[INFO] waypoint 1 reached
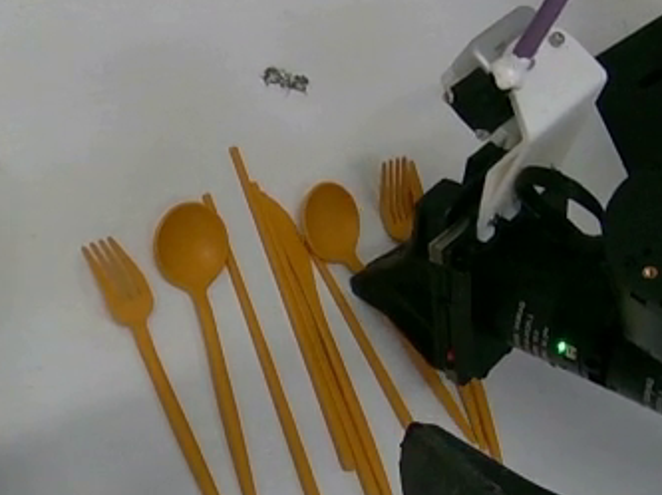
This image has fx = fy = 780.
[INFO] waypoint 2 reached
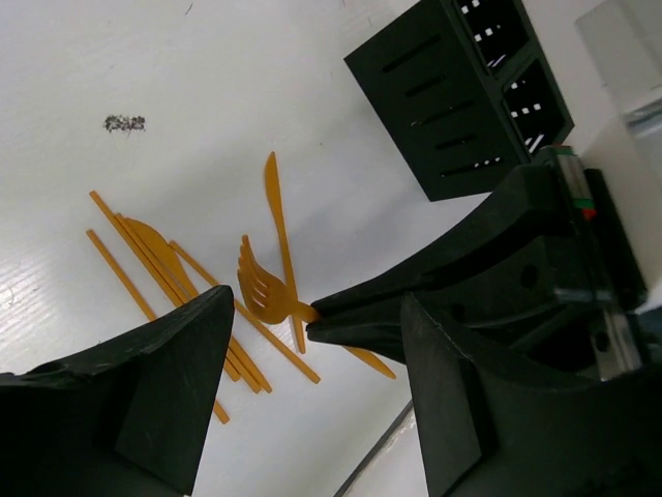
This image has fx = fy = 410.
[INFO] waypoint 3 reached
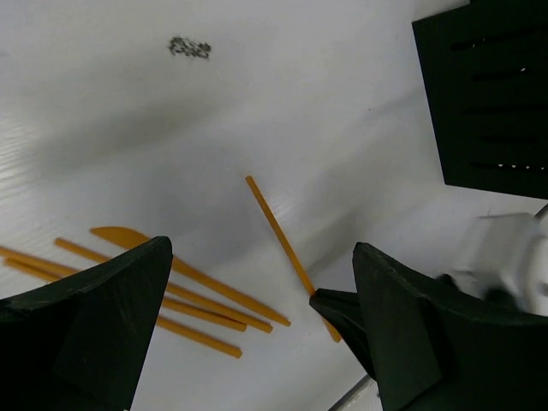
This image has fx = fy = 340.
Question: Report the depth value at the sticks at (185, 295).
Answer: 25.8 cm

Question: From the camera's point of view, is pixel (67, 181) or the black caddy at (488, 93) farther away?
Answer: the black caddy at (488, 93)

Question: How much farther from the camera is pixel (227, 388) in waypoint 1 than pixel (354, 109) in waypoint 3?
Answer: 8.7 cm

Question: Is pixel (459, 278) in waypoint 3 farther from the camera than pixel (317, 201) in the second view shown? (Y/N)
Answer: N

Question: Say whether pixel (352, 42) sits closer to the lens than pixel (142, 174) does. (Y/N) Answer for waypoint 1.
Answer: N

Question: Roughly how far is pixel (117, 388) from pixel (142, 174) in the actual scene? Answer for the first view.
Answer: 11.4 cm

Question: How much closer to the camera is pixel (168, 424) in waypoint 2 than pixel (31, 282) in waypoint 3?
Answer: 11.1 cm

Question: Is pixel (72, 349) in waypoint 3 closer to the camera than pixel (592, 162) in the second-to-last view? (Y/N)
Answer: Y

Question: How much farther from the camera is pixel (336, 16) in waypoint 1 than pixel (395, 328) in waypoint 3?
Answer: 40.0 cm

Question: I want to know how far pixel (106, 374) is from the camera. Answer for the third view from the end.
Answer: 37.2 cm

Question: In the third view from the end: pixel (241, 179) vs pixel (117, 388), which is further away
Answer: pixel (241, 179)

